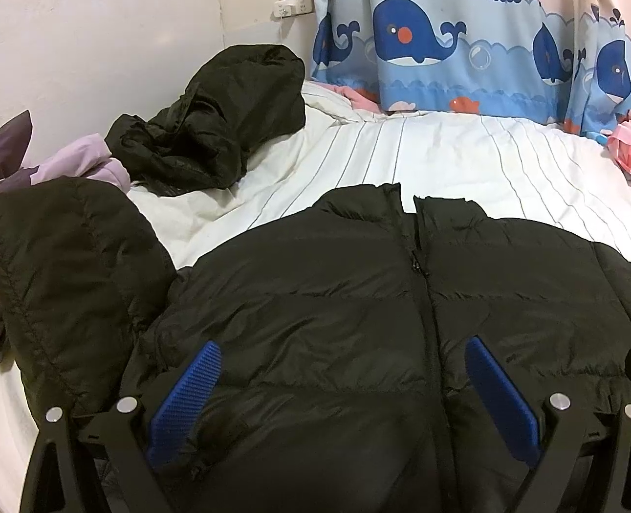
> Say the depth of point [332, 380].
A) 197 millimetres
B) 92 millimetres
A)
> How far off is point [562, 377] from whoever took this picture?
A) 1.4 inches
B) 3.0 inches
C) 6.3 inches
C)
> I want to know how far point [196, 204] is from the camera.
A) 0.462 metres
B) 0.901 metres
A)
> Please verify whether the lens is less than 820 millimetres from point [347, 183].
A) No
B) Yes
B)
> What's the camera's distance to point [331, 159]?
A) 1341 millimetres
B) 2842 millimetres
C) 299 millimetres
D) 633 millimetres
D)
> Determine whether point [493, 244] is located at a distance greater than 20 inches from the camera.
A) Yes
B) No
B)
